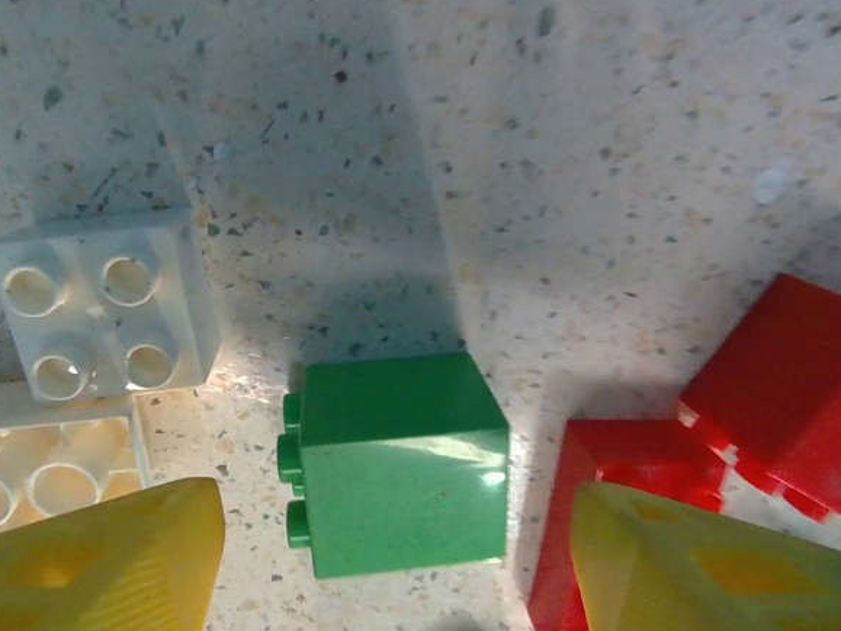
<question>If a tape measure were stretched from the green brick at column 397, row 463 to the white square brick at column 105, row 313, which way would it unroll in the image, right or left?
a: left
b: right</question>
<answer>a</answer>
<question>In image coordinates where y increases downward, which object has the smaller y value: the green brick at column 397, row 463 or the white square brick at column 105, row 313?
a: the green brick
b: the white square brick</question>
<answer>b</answer>
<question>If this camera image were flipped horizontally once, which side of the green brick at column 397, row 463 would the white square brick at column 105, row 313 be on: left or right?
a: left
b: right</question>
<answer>b</answer>
